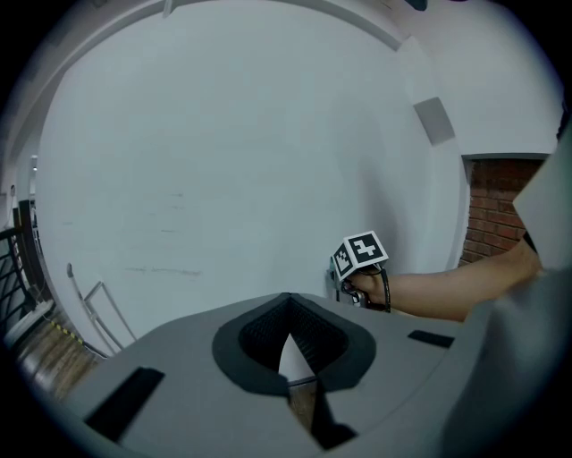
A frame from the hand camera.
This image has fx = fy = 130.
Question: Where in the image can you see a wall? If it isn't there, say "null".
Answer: column 279, row 237

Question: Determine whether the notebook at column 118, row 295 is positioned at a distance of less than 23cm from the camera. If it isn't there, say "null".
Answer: null

